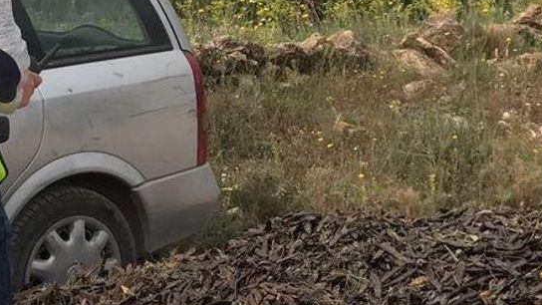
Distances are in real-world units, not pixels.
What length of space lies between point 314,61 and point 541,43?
2.58 metres

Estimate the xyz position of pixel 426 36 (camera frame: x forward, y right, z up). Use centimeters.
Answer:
(929, 152, 113)

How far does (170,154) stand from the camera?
455cm

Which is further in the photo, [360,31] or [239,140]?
[360,31]

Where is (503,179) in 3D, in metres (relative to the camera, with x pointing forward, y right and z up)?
(6.27, 1.52, -0.18)

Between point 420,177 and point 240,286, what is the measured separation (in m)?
2.84

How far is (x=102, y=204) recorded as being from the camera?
14.1 feet

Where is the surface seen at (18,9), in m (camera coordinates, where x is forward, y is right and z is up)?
(4.04, -1.09, 0.62)

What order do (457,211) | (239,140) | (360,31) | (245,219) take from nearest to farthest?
1. (457,211)
2. (245,219)
3. (239,140)
4. (360,31)

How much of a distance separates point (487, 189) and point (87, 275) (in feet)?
10.3

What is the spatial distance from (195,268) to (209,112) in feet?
11.0

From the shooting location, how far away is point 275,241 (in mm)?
4333

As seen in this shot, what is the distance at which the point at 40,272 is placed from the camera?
4099 millimetres

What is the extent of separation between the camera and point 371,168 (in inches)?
255

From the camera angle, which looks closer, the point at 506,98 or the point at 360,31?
the point at 506,98

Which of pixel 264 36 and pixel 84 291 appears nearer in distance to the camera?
pixel 84 291

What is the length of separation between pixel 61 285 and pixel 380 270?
4.45 ft

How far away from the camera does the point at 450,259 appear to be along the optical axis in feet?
13.0

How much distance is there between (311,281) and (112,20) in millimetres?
1609

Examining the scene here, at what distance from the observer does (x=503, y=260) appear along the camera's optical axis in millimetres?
3950

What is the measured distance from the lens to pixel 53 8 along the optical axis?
4214mm

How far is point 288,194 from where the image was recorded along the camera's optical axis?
19.8 ft

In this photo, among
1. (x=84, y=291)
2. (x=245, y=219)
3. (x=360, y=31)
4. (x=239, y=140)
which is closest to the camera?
(x=84, y=291)
